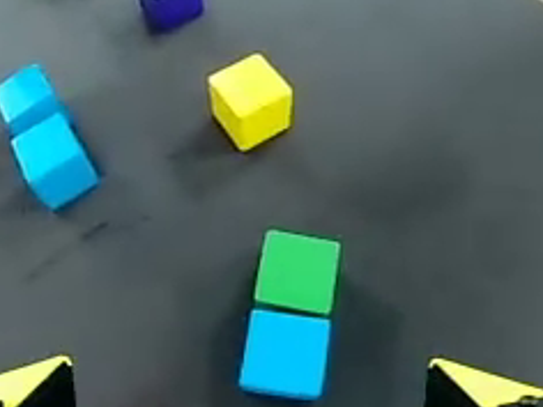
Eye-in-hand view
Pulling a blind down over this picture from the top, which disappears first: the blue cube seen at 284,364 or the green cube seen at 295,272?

the green cube

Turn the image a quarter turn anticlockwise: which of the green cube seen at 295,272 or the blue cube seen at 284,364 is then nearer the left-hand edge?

the green cube

